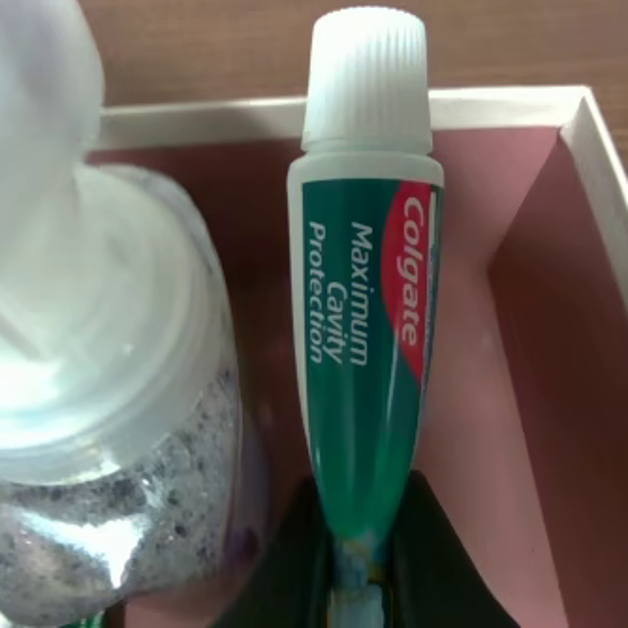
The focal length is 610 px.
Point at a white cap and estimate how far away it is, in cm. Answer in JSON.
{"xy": [367, 89], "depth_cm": 7.9}
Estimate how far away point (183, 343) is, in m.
0.079
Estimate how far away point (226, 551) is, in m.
0.096
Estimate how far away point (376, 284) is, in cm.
7.5
